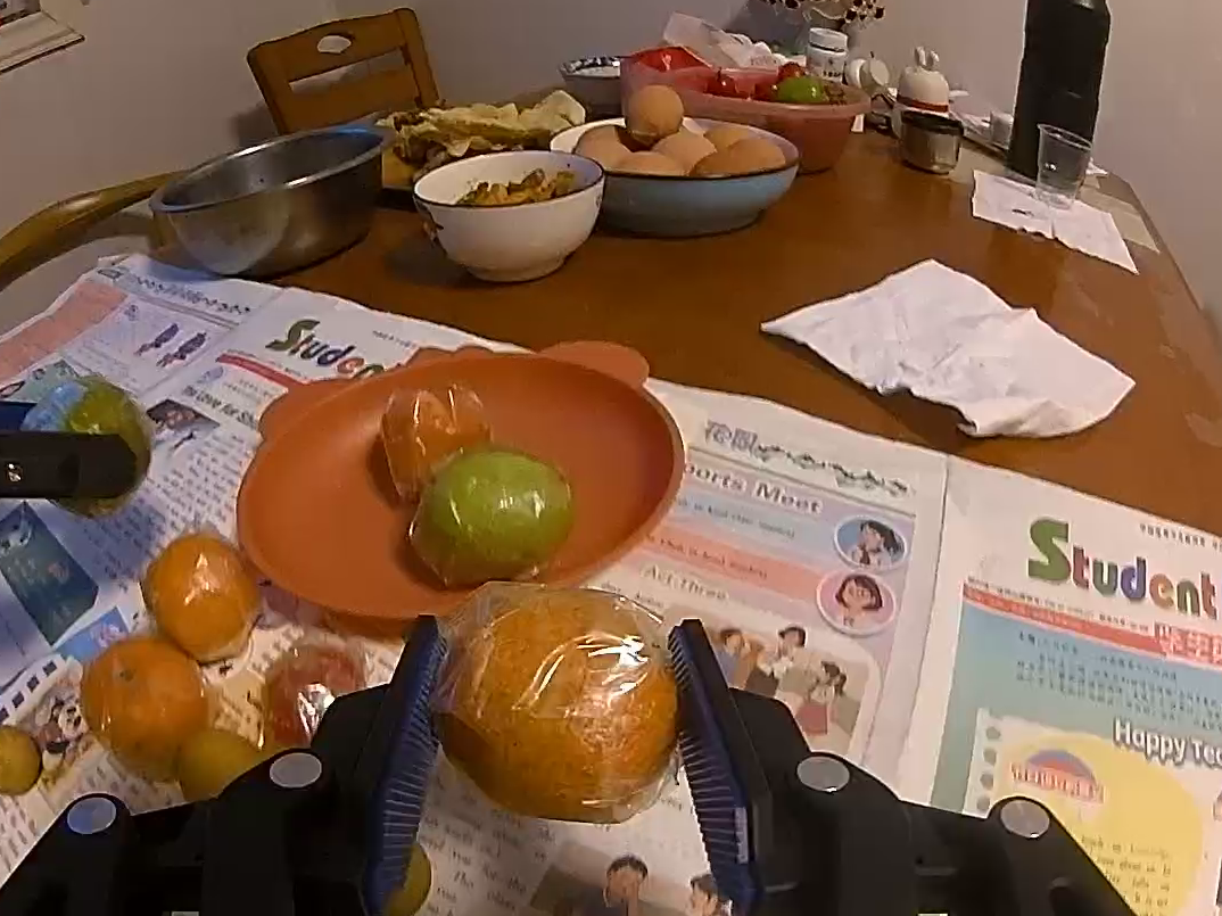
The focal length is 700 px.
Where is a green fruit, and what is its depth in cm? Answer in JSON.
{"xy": [493, 514], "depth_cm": 20.6}
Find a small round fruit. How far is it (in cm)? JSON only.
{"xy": [214, 757], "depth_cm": 15.9}
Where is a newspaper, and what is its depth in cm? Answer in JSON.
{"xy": [822, 551], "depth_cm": 23.4}
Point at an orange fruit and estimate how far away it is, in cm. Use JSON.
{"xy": [145, 704], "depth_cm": 16.1}
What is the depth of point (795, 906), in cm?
6.6
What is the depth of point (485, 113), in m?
0.57
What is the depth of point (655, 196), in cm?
41.6
